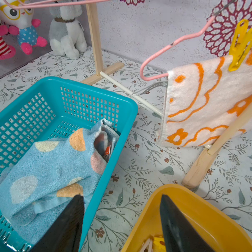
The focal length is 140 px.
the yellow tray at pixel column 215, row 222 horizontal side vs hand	Right
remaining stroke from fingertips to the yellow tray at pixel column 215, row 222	8 cm
